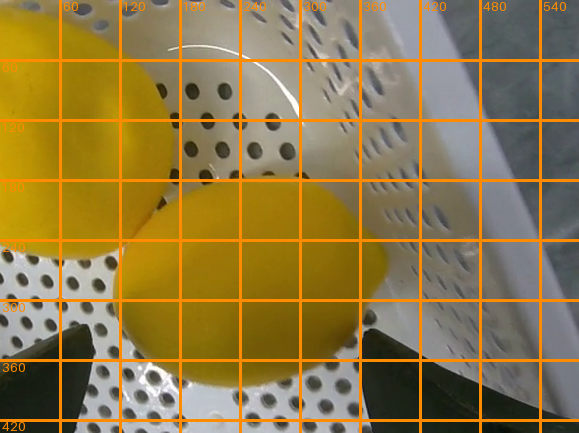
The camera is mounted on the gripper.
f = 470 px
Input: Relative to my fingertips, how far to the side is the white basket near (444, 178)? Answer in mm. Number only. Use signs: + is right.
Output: +48
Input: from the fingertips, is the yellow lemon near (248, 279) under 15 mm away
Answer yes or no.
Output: No
